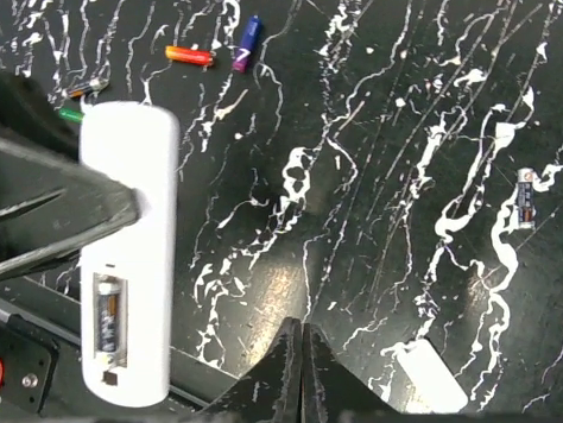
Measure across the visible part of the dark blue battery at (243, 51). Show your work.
Physical size ≈ 4.6 cm
Edge pixels: (236, 71), (258, 18)
Apparent size = √((258 − 236)² + (71 − 18)²) = 57 px
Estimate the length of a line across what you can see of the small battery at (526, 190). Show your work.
Physical size ≈ 4.2 cm
Edge pixels: (525, 228), (527, 169)
Apparent size = √((527 − 525)² + (228 − 169)²) = 59 px
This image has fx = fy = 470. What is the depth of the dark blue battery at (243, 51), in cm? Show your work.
Distance = focal length × physical size / apparent size = 470 × 4.6 / 57 = 37.9 cm
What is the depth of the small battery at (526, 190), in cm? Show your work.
Distance = focal length × physical size / apparent size = 470 × 4.2 / 59 = 33.5 cm
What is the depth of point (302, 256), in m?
0.382
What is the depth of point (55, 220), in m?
0.202
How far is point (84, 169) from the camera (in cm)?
19.5
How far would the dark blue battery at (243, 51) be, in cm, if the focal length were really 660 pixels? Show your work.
Distance = focal length × physical size / apparent size = 660 × 4.6 / 57 = 53.3 cm
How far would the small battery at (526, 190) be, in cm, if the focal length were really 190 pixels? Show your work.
Distance = focal length × physical size / apparent size = 190 × 4.2 / 59 = 13.5 cm
